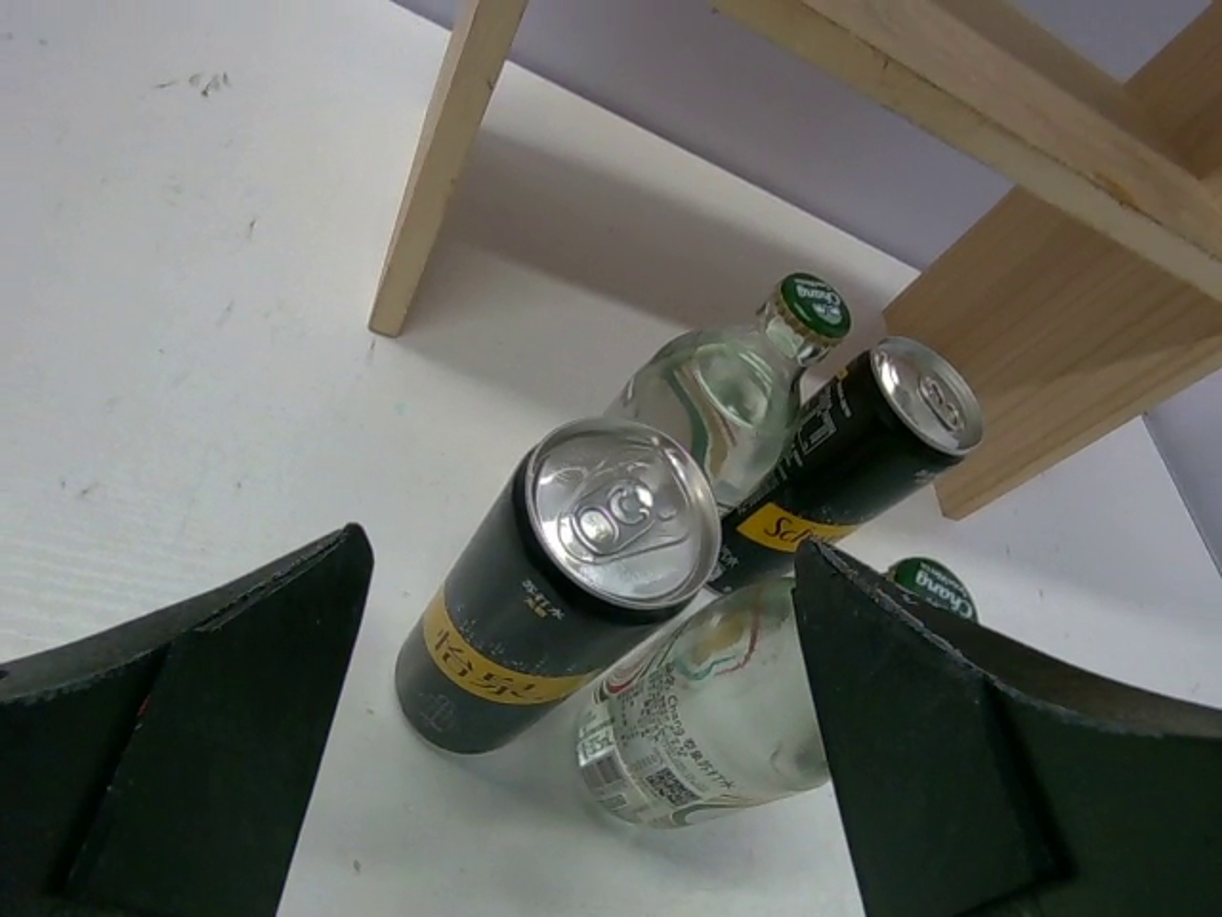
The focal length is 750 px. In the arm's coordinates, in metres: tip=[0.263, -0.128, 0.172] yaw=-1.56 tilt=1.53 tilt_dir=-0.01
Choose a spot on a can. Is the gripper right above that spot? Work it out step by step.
Can: at (592, 549)
Where the gripper would land: (378, 756)
Gap right in the image ≈ 0.012 m
Gap up in the image ≈ 0.016 m
Image right, in the arm's axes = (cos(yaw), sin(yaw)) = (cos(-1.56), sin(-1.56)) = (0.011, -1.000)
Image up, in the arm's axes = (-sin(yaw), cos(yaw)) = (1.000, 0.011)
Move = gap right × image right + gap up × image up = 0.012 × (0.011, -1.000) + 0.016 × (1.000, 0.011) = (0.016, -0.012) m
Target = tip + move = (0.263, -0.128) + (0.016, -0.012) = (0.279, -0.140) m
Distance to move = √(0.016² + (-0.012)²) = 0.02000 m
Lined up (within 0.02 m)? 0.02000 ≥ 0.02, so no
